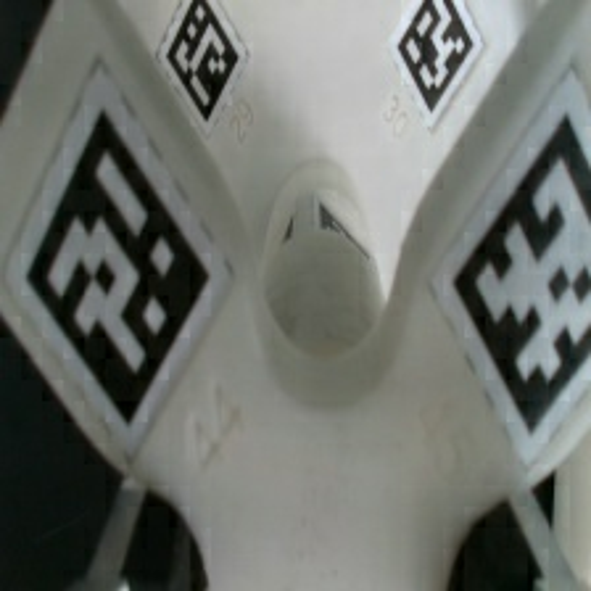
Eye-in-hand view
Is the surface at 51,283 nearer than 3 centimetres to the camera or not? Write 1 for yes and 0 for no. 0
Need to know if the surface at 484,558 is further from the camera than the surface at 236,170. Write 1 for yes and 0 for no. 0
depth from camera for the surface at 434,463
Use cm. About 6.7 centimetres
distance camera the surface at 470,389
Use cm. About 6.4 centimetres
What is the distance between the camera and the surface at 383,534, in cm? About 7.0 centimetres
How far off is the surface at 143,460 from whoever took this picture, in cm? About 6.7 centimetres
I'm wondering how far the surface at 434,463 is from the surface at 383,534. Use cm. About 1.1 centimetres
